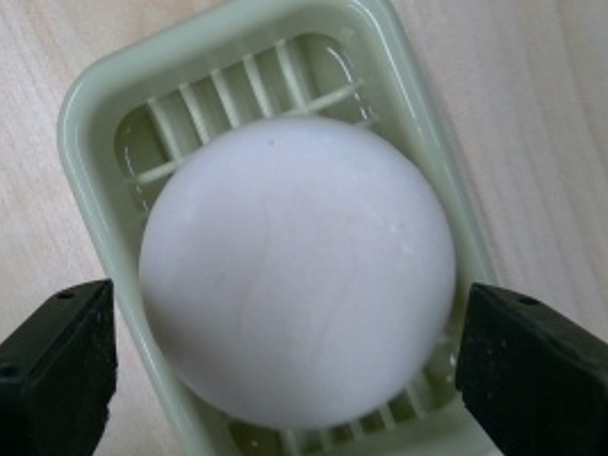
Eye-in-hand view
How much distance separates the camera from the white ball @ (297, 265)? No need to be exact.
Roughly 10 centimeters.
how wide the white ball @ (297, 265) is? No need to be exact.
Roughly 6 centimeters.
